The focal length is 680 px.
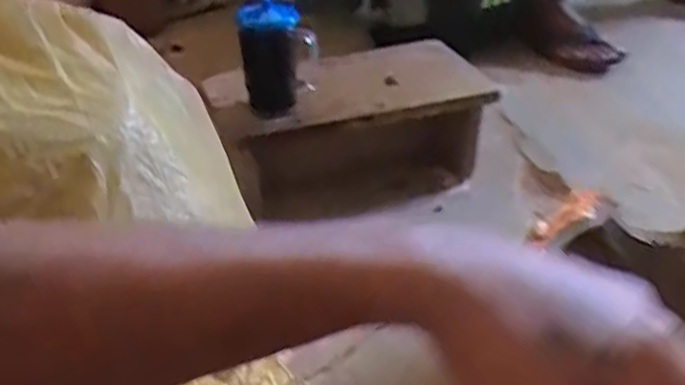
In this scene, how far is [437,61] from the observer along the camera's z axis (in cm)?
101.2

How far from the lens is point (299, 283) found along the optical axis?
234 mm

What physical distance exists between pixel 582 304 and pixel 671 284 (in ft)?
1.807

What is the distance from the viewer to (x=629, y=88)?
126.8 centimetres

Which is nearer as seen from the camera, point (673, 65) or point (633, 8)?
point (673, 65)

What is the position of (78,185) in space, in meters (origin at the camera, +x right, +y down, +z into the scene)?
(-0.199, -0.005, 0.514)

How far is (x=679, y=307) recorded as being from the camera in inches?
28.04

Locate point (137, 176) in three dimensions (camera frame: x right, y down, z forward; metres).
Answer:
(-0.162, -0.012, 0.537)

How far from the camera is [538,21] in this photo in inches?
52.96

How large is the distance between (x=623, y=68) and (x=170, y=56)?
926 mm

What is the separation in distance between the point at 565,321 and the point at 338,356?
0.554 metres

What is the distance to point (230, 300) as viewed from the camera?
238mm

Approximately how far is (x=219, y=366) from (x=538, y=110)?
3.642 ft

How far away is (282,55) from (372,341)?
1.271ft

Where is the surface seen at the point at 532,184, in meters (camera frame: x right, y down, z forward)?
(0.304, -0.013, 1.088)

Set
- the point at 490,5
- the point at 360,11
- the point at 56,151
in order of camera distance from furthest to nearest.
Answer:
1. the point at 360,11
2. the point at 490,5
3. the point at 56,151

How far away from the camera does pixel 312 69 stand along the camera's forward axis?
91.0 centimetres

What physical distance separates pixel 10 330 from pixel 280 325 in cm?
9.3

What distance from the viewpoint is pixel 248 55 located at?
2.805ft

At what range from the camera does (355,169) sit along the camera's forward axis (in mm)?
955

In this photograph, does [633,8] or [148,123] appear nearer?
[148,123]

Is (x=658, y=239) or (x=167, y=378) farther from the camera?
(x=658, y=239)

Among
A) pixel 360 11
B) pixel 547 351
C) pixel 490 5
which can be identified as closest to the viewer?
pixel 547 351
